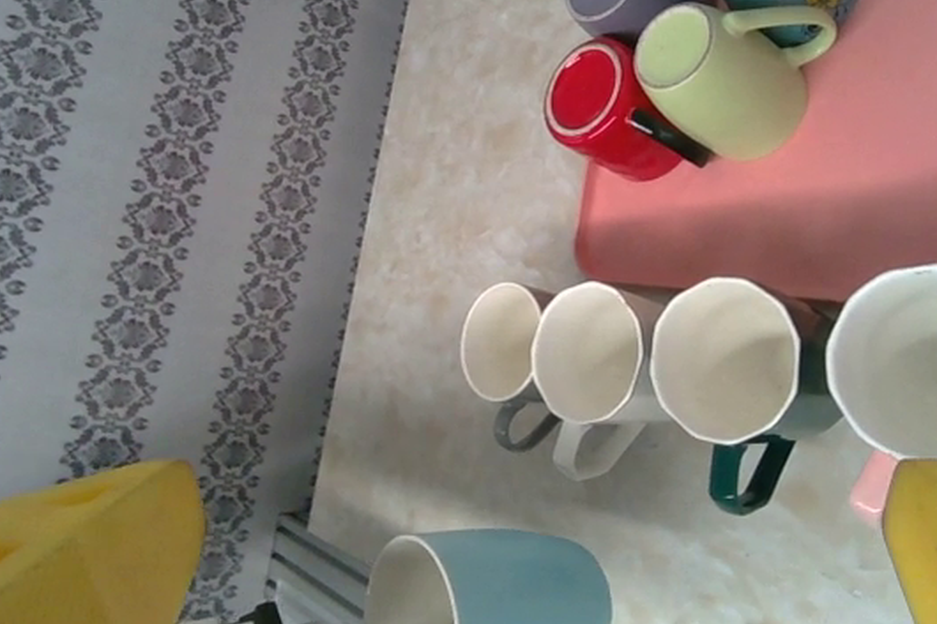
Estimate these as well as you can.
Someone facing the camera is told to glance toward the teal mug near (738, 361). With 12 o'clock straight ahead, should they glance nearer 9 o'clock or 3 o'clock?
9 o'clock
Scanning the photo from top to bottom, do you reach the red mug near (600, 114) after the teal mug near (738, 361)?
no
